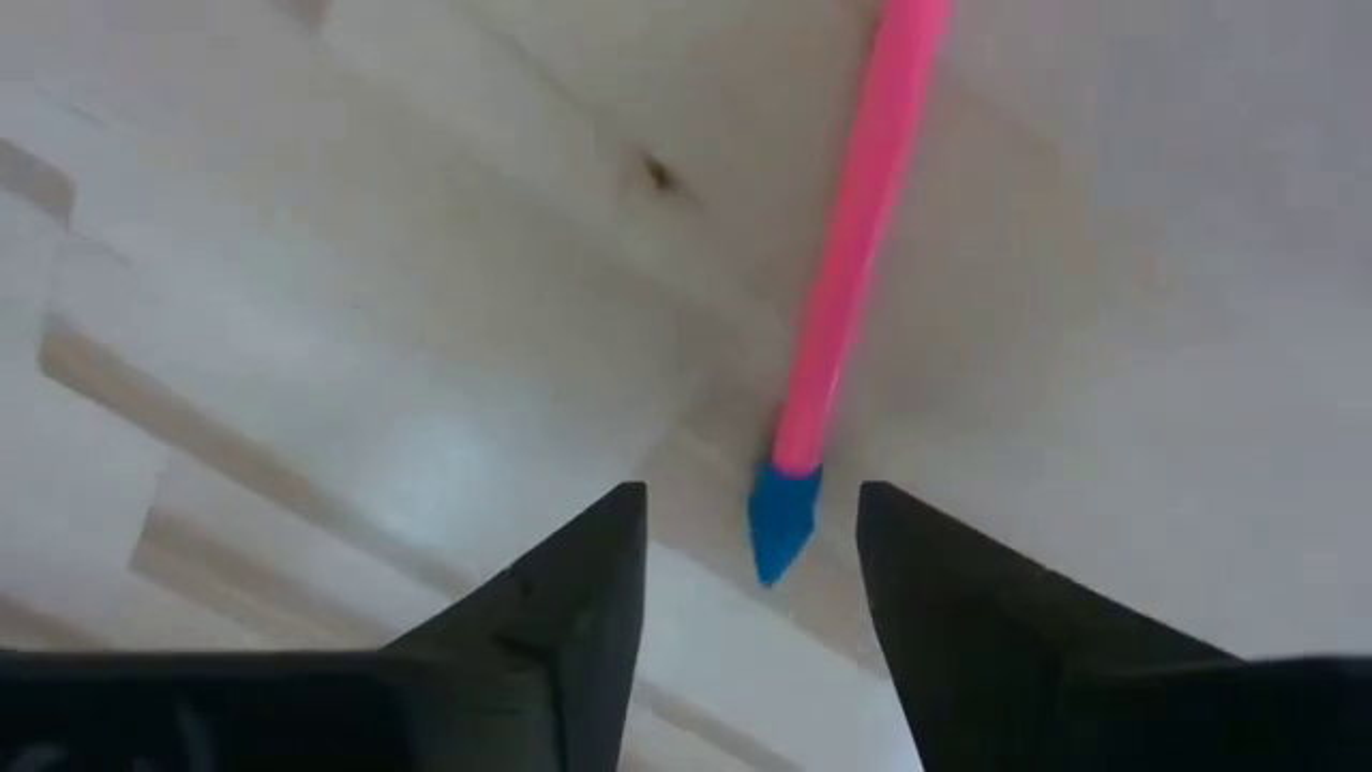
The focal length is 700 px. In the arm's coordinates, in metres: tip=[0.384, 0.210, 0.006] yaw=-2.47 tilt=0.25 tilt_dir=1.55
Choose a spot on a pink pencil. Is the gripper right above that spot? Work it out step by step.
Pink pencil: pixel (783, 496)
Where the gripper would land: (759, 459)
Error right in the picture: about 0.005 m
Error up in the picture: about -0.007 m
Picture right, in the arm's axes = (cos(yaw), sin(yaw)) = (cos(-2.47), sin(-2.47)) = (-0.783, -0.622)
Picture up, in the arm's axes = (-sin(yaw), cos(yaw)) = (0.622, -0.783)
Move = error right * picture right + error up * picture up = 0.005 * (-0.783, -0.622) + (-0.007) * (0.622, -0.783) = (-0.008, 0.002) m
New position = tip + move = (0.384, 0.210) + (-0.008, 0.002) = (0.376, 0.212) m
Length of the move = sqrt((-0.008)^2 + 0.002^2) = 0.008 m
Lined up (within 0.02 m)? 0.008 < 0.02, so yes
